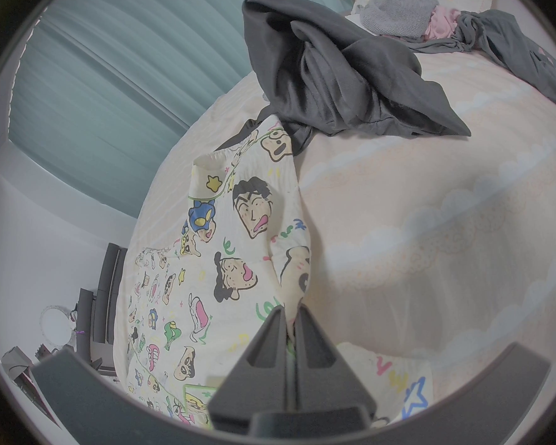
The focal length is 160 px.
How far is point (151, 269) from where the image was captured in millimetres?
285

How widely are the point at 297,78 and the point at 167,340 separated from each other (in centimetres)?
34.9

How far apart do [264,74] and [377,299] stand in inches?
8.13

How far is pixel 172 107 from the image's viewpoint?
0.958 metres

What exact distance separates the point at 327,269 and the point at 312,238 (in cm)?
2.5

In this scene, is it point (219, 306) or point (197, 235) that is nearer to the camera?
point (219, 306)

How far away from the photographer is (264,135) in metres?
0.145

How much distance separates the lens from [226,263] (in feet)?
0.443

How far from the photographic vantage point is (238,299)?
0.118 m

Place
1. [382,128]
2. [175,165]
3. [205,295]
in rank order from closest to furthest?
[382,128] → [205,295] → [175,165]

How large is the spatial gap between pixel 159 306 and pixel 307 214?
278 millimetres

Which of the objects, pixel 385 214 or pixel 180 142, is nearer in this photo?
pixel 385 214

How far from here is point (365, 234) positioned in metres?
0.097

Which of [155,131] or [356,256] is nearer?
[356,256]

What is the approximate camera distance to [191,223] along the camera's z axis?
0.543 feet

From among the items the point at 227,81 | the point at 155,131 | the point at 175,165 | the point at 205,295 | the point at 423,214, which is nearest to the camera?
the point at 423,214

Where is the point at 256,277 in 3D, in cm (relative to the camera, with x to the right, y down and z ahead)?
(-1.5, 3.8, 10.9)

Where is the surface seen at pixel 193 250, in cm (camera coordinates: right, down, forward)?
(-9.8, 3.2, 17.5)

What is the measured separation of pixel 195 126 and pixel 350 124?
0.973 m

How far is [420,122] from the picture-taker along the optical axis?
0.083 m

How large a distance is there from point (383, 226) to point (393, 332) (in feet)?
0.210

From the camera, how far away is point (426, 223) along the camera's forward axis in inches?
2.99

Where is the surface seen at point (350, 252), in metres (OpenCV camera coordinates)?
(0.047, 0.019, 0.098)
